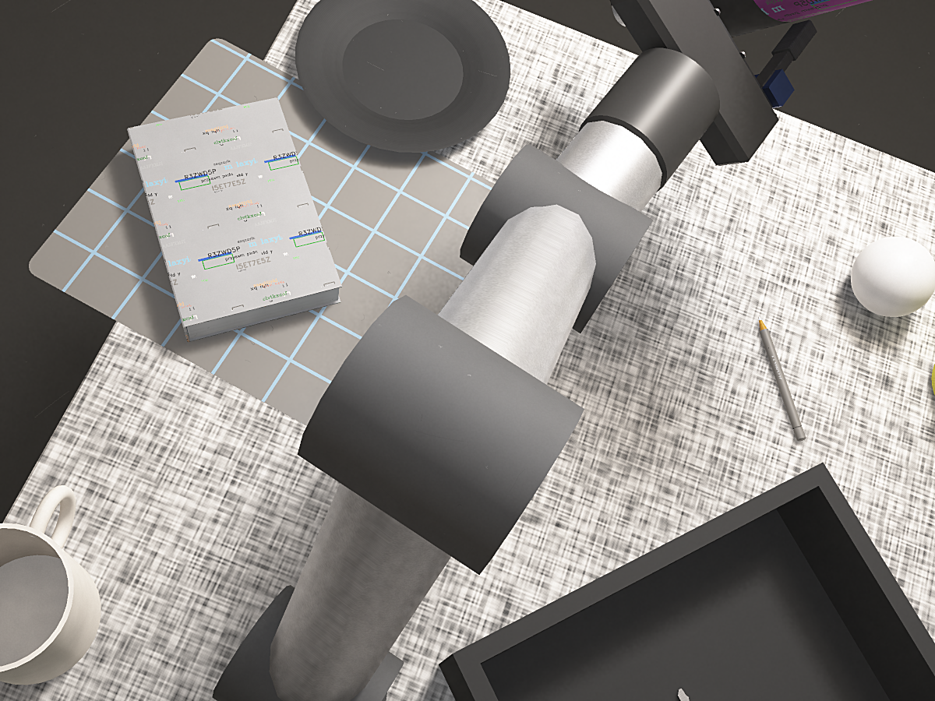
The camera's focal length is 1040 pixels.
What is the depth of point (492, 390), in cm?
38.6
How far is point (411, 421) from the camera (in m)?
0.378
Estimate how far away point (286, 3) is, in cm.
174.3
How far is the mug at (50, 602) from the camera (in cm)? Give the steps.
Physical size ~ 12.5 cm
Opposite edges: (50, 490), (50, 679)
Apparent size = 679 - 490 = 189 px
Distance = focal length * physical size / apparent size = 1040 * 12.5 / 189 = 68.8 cm
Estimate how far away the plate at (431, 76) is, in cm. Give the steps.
Physical size ~ 18.1 cm
Opposite edges: (298, 76), (509, 76)
Apparent size = 509 - 298 = 211 px
Distance = focal length * physical size / apparent size = 1040 * 18.1 / 211 = 89.2 cm
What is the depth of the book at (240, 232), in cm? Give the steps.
Physical size ~ 17.9 cm
Opposite edges: (207, 112), (266, 321)
Apparent size = sqrt((266 - 207)**2 + (321 - 112)**2) = 217 px
Distance = focal length * physical size / apparent size = 1040 * 17.9 / 217 = 85.8 cm
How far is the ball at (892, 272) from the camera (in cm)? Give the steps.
Physical size ~ 6.5 cm
Opposite edges: (892, 237), (892, 316)
Apparent size = 316 - 237 = 79 px
Distance = focal length * physical size / apparent size = 1040 * 6.5 / 79 = 85.6 cm
